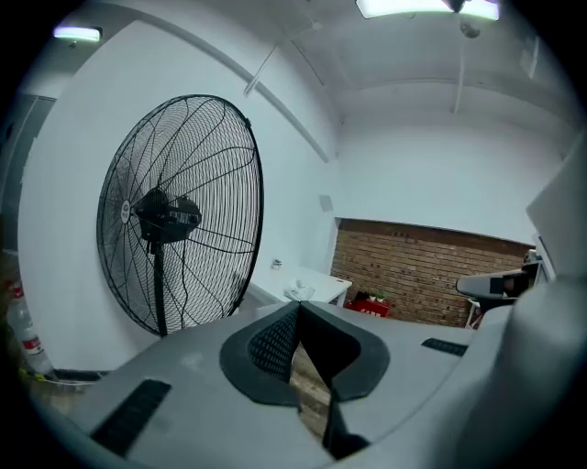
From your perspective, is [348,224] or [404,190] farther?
[348,224]

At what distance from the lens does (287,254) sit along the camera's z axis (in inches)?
50.96

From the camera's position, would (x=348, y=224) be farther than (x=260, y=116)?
Yes

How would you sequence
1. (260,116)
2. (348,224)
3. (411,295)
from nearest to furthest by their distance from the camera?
(260,116) → (411,295) → (348,224)

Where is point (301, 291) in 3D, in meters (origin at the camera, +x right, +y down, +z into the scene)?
(0.031, 0.280, 0.650)

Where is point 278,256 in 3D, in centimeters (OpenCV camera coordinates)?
(-14.5, 18.6, 119.6)

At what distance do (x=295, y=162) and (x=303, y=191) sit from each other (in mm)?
295

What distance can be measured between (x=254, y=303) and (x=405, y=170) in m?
1.89

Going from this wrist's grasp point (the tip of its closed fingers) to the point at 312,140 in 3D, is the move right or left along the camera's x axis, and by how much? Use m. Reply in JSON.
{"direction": "right", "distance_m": 0.173}

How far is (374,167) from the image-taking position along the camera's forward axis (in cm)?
141.8

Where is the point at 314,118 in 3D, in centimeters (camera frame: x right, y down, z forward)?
(20.4, -124.2, 121.4)

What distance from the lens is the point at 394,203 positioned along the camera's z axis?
4.185 feet

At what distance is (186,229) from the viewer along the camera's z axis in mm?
404

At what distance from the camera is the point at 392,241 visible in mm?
1382

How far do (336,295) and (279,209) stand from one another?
2.557 feet

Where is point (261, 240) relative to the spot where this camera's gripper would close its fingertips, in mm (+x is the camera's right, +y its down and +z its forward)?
(-257, -11, 917)

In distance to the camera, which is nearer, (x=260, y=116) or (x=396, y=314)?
(x=260, y=116)

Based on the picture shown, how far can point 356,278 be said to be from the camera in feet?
5.15

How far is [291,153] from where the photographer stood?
1.14 m

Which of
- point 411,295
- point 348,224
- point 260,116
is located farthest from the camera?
point 348,224

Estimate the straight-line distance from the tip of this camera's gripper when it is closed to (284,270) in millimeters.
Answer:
1075

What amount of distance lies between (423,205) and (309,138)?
1364 mm

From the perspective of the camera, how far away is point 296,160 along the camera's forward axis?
1210 millimetres

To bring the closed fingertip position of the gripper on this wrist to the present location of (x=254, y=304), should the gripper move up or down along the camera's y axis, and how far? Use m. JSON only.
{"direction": "down", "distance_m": 0.344}

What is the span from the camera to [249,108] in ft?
2.42

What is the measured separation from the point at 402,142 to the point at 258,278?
82.41 inches

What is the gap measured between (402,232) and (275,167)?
4.827ft
